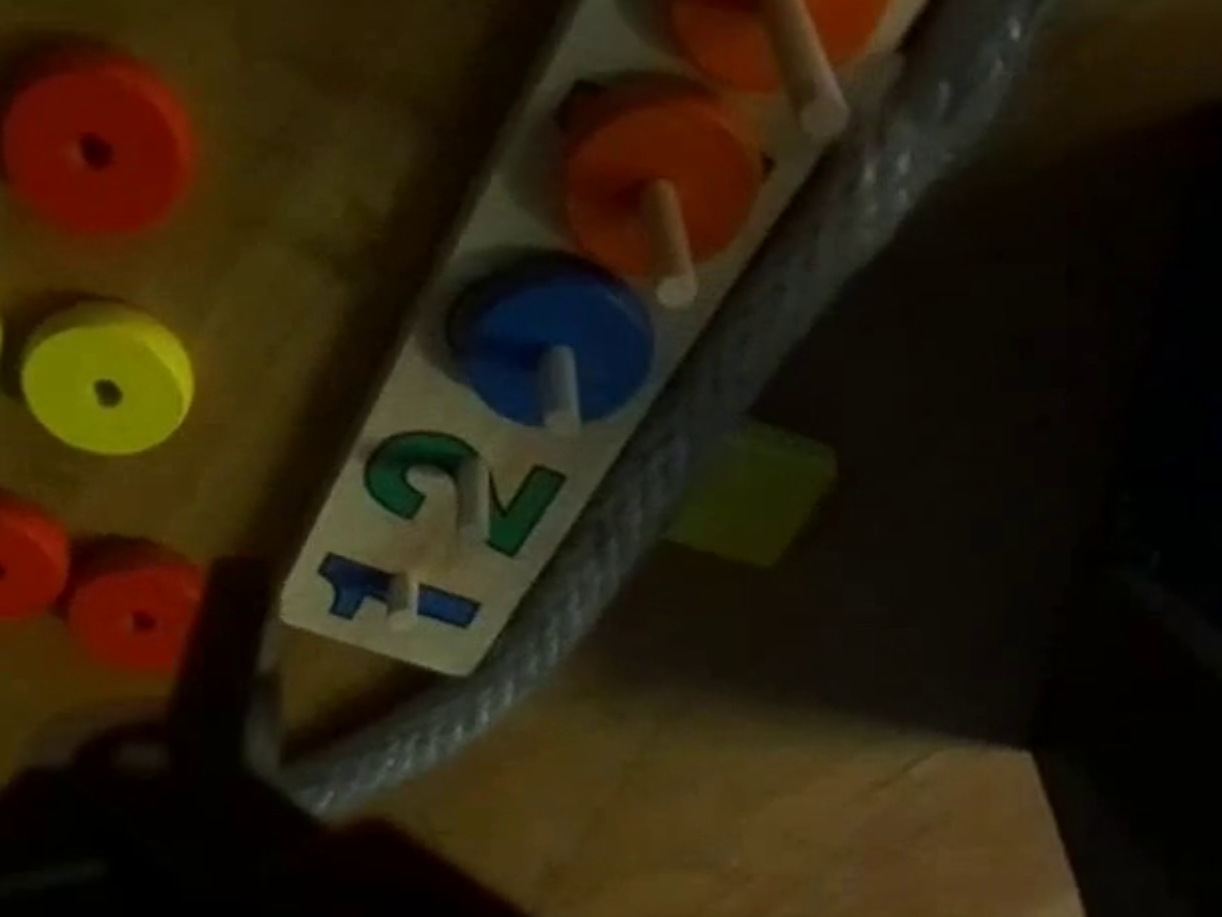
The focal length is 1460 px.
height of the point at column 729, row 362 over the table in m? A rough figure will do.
0.02
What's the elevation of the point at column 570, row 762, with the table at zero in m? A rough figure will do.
0.00
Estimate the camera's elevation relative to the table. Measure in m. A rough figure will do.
0.25
